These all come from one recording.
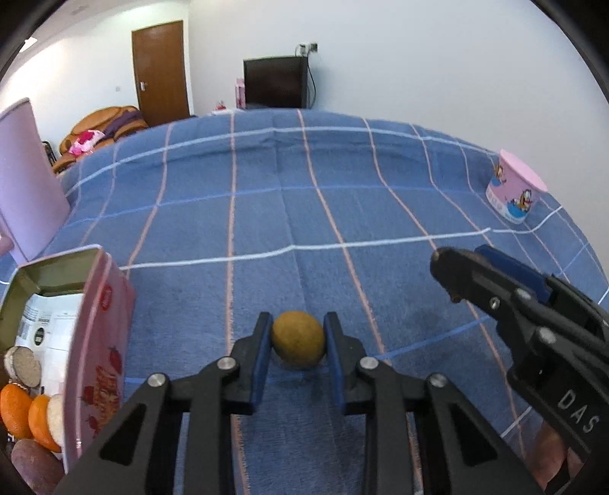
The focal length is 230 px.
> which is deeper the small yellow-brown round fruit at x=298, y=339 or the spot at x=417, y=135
the spot at x=417, y=135
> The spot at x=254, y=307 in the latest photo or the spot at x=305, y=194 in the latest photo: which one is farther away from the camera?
the spot at x=305, y=194 in the latest photo
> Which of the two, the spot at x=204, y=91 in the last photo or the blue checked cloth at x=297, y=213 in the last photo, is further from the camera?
the spot at x=204, y=91 in the last photo
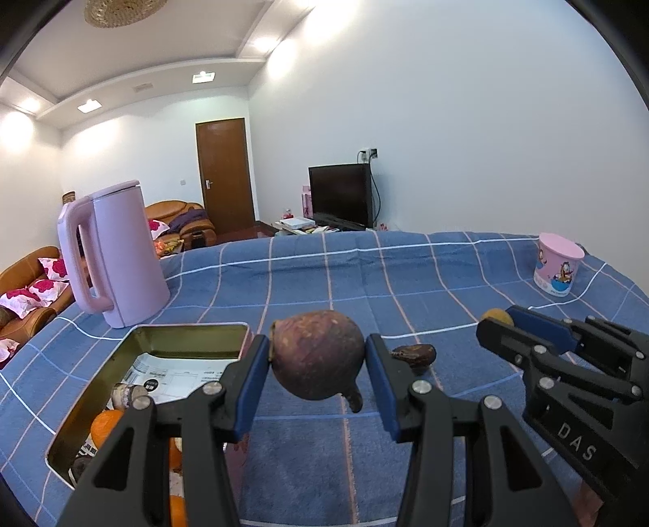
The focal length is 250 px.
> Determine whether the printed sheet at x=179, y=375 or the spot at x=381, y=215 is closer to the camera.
the printed sheet at x=179, y=375
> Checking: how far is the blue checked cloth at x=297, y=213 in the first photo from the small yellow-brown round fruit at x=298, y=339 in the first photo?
0.133 meters
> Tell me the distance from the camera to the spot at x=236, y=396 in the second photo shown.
0.073 meters
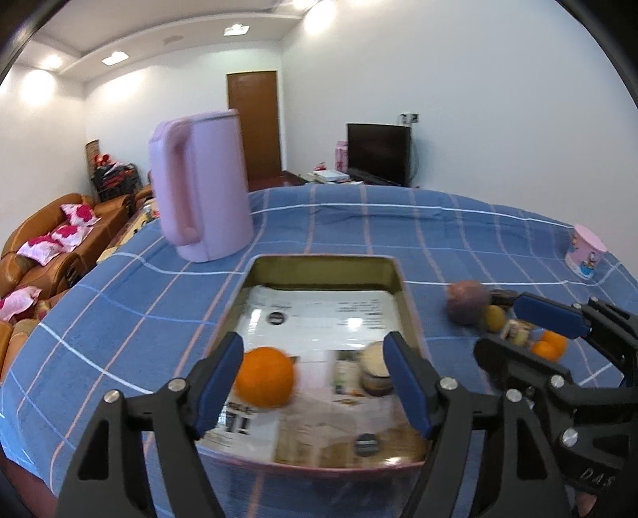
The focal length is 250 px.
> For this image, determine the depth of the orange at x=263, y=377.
0.146 meters
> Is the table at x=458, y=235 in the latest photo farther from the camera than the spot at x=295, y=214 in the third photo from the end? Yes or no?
yes
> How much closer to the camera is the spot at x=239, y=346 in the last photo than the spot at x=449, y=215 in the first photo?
0.120 meters
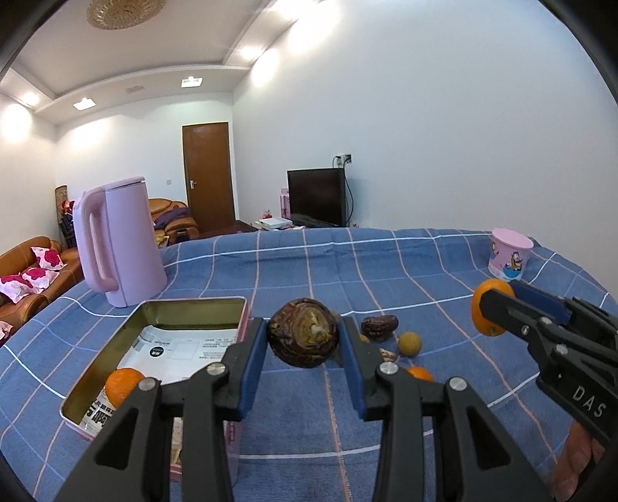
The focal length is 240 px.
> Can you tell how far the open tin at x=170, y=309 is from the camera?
0.263 meters
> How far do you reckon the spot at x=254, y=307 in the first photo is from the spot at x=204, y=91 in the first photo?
3.657 meters
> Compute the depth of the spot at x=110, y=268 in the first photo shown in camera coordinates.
0.113 meters
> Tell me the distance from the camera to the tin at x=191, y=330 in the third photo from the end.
0.225 meters
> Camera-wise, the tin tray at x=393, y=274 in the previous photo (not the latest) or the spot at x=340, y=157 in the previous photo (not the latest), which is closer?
the tin tray at x=393, y=274 in the previous photo (not the latest)
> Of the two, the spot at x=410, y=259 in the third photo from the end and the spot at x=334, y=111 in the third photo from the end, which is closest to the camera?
the spot at x=410, y=259 in the third photo from the end
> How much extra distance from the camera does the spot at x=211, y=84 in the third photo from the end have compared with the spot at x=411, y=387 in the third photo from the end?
2.859 meters
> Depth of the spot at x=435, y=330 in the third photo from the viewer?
0.214 meters
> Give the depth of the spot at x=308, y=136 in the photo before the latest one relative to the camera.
3.000 meters
